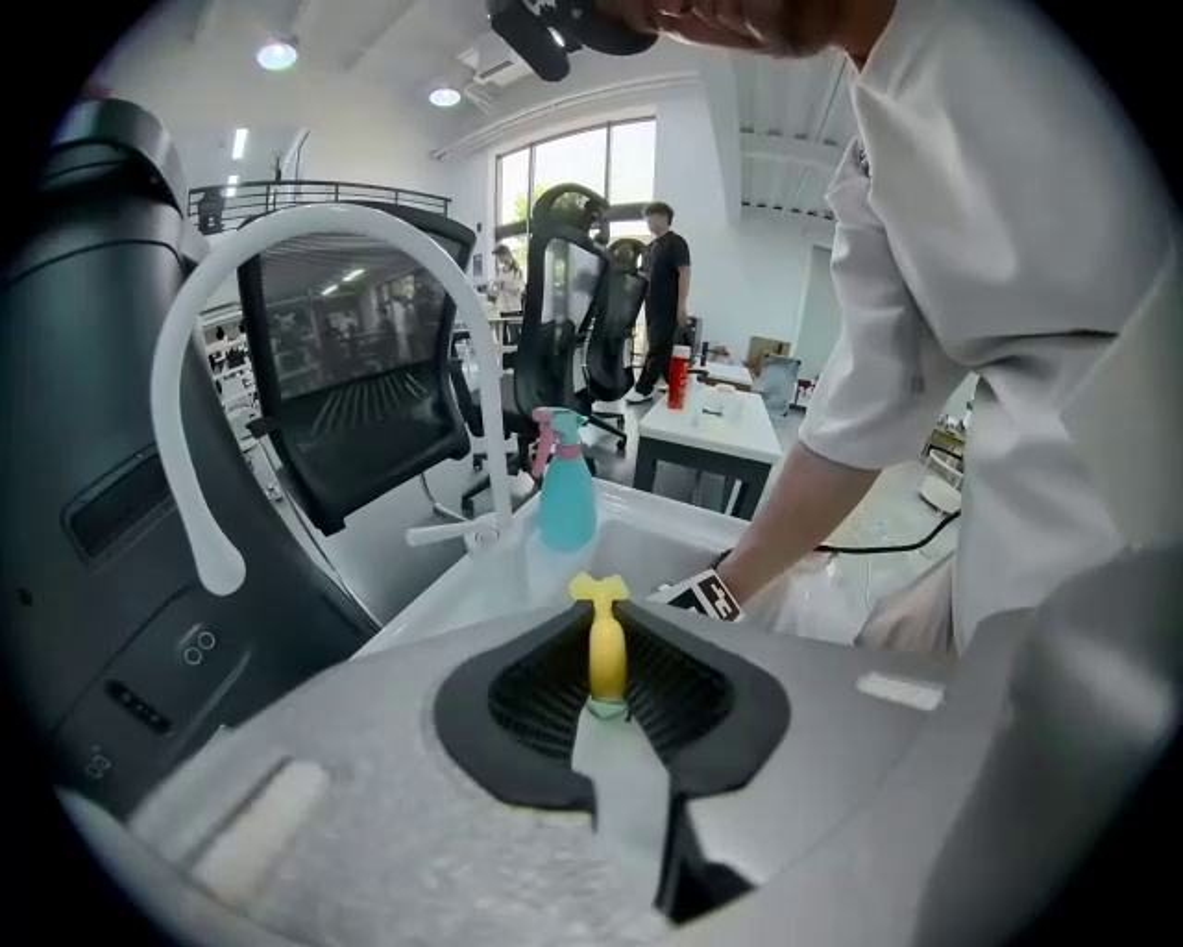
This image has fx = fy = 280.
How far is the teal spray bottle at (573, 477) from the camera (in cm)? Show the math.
Actual size ~ 5.8 cm
Edges: (544, 481), (590, 476)
Size in the image = sqrt((590 - 544)**2 + (481 - 476)**2) = 46 px
Depth = focal length * actual size / size in the image = 280 * 5.8 / 46 = 35.3 cm
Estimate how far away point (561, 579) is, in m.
0.336
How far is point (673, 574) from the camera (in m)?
0.410
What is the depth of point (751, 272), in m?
3.146
